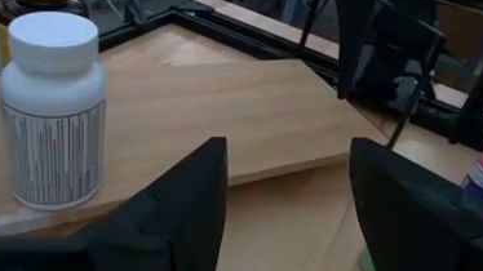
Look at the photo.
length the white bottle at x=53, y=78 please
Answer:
13.6 cm
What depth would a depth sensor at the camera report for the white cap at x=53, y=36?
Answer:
24.6 cm
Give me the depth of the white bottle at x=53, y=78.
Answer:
24.9 cm
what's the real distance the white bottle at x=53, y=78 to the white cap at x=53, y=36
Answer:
2.5 cm
